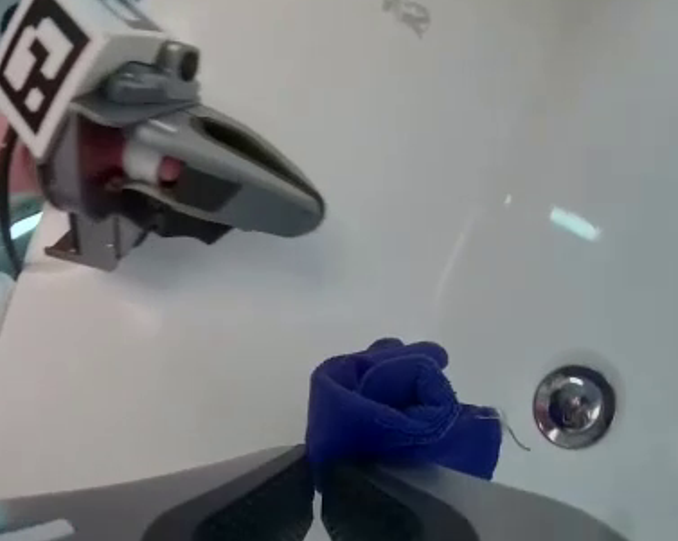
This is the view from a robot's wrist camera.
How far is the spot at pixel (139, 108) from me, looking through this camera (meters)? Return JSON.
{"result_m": 0.102}
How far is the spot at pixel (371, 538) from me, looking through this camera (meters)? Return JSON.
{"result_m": 0.063}
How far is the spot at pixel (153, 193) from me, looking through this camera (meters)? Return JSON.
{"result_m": 0.117}
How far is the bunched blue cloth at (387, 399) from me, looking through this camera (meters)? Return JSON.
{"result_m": 0.091}
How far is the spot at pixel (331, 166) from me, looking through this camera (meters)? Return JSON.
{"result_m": 0.274}
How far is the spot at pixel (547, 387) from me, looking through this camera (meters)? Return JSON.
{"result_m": 0.192}
